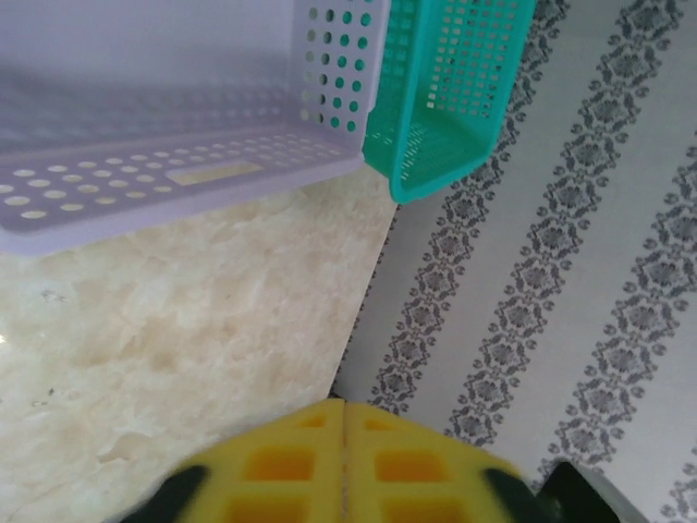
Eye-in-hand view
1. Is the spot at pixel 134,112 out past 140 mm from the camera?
yep
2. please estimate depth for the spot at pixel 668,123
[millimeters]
529 mm
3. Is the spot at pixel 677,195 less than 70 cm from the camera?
yep
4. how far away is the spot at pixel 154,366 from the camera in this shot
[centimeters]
35.0 cm
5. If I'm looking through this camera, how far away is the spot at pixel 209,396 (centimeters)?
42.6 cm
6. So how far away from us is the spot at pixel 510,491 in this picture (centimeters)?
5.9 cm
